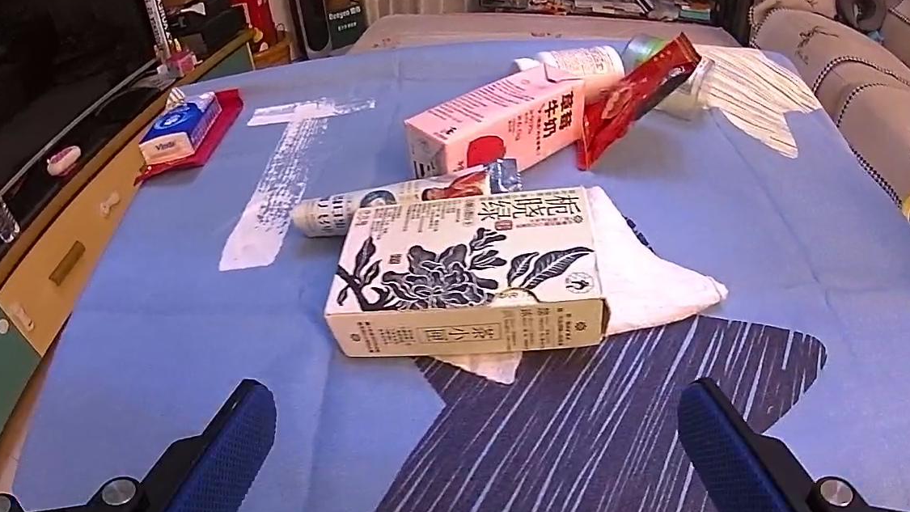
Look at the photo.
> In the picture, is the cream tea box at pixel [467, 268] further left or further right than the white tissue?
left
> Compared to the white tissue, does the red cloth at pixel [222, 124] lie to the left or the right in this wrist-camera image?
left
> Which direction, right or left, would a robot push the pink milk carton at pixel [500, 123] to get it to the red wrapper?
right
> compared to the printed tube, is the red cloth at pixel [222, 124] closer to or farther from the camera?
farther
